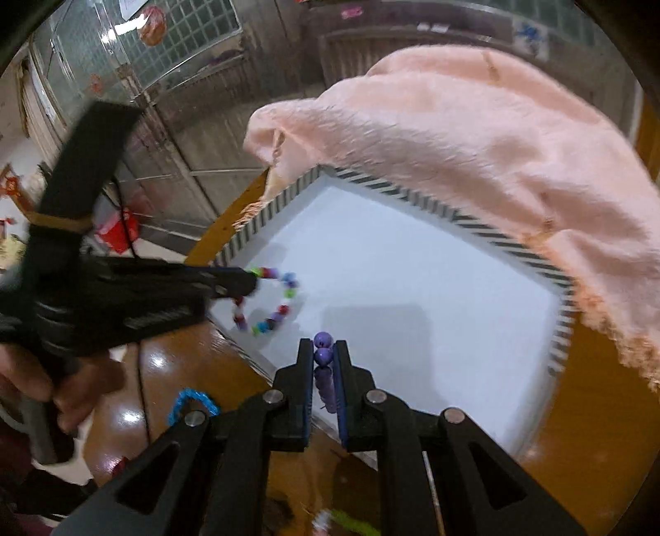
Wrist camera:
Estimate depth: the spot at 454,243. Approximately 237mm
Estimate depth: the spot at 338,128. Approximately 259mm
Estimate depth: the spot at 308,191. Approximately 308mm
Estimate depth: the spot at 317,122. Approximately 269mm
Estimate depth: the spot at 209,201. Approximately 1204mm
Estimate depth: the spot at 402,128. Approximately 216mm
